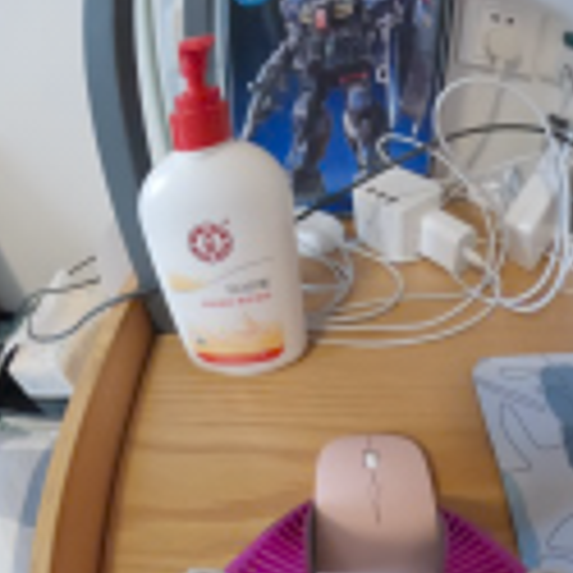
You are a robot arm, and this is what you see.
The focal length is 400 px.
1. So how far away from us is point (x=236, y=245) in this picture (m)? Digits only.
0.203
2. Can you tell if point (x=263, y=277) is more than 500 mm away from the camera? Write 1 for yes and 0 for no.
0
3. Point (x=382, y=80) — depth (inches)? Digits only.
12.4
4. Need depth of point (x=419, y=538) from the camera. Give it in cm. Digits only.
12.1
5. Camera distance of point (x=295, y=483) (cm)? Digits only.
20.5
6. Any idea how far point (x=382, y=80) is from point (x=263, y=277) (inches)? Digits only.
8.8
